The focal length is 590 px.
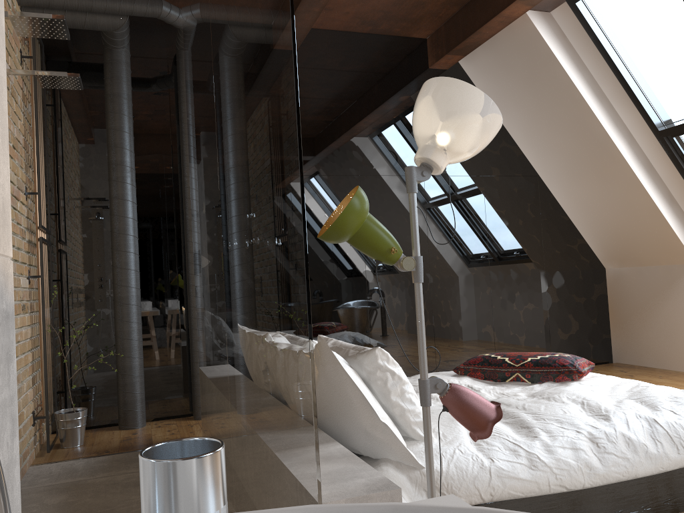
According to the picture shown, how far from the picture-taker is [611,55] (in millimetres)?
4818

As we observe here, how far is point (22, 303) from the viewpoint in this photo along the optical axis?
3621 mm

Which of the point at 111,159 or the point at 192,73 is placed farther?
the point at 111,159

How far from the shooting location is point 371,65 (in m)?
5.61

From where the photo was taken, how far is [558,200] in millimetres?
6211

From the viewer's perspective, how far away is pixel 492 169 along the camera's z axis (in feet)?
19.6

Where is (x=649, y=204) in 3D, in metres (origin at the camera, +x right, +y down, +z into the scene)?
(2.75, -0.46, 5.29)

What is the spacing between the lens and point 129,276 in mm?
4543

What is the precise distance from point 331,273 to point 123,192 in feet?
6.20

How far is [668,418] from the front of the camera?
2.49 meters

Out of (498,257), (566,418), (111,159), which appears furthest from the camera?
(498,257)

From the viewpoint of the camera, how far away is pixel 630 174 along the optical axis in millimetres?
5221

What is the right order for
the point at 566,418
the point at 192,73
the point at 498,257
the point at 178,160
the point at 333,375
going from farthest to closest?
1. the point at 498,257
2. the point at 178,160
3. the point at 192,73
4. the point at 566,418
5. the point at 333,375

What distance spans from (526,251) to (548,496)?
4.13 metres

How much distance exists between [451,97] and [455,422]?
134 cm

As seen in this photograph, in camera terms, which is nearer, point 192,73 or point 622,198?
point 192,73

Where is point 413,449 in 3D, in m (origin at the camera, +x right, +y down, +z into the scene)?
(0.26, 0.70, 2.14)

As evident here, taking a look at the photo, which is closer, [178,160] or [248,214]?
[248,214]

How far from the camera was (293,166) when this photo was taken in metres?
1.49

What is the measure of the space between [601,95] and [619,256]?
179cm

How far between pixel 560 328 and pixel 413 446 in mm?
4464

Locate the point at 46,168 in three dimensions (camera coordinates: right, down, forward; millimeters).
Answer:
(-2144, -637, 4297)

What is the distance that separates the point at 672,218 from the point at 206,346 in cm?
424
